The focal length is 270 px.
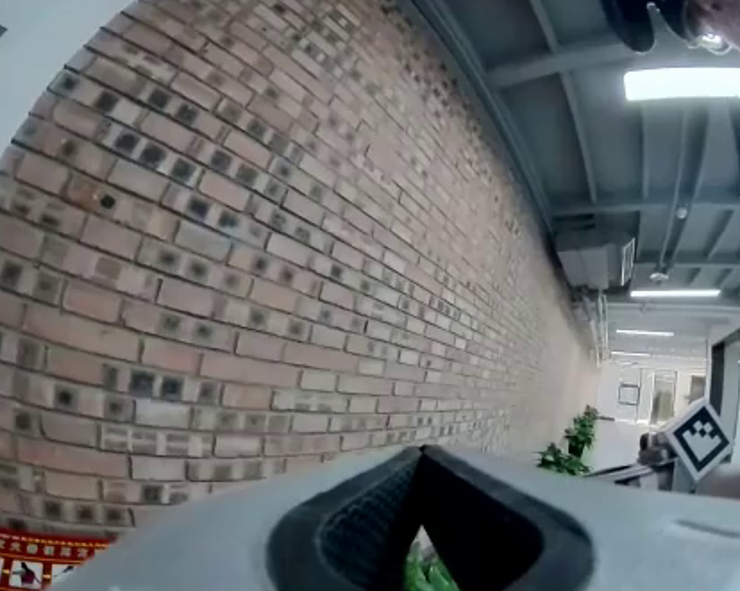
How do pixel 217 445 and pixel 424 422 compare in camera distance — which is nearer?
pixel 217 445

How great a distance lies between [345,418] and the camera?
30.86 inches

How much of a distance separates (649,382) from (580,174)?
15.082 feet

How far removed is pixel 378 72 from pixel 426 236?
0.668m

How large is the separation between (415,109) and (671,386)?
604.9 centimetres

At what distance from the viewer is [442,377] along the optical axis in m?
1.132

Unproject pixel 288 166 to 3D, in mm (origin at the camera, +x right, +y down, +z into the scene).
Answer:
(-217, -333, 680)

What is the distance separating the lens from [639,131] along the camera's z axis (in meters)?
1.165

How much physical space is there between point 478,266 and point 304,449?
3.866 feet

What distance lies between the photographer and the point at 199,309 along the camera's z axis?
0.547m

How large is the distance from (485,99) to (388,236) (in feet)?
4.008

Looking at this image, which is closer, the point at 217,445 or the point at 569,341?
the point at 217,445

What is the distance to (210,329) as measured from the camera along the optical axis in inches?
22.03

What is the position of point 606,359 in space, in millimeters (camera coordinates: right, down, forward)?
(4898, 1302, 4212)

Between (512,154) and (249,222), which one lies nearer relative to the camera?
(249,222)

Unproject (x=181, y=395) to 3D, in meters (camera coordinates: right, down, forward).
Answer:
(-0.403, 0.199, 0.507)

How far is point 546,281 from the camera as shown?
8.137 feet

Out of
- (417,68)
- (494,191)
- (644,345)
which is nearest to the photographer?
(417,68)

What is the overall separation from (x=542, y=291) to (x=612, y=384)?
3.828 meters

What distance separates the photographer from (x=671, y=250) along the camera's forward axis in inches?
75.95

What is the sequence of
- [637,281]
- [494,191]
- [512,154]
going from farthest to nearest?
[637,281] → [512,154] → [494,191]

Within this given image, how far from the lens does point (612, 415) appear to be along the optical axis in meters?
3.632

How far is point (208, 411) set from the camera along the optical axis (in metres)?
0.540
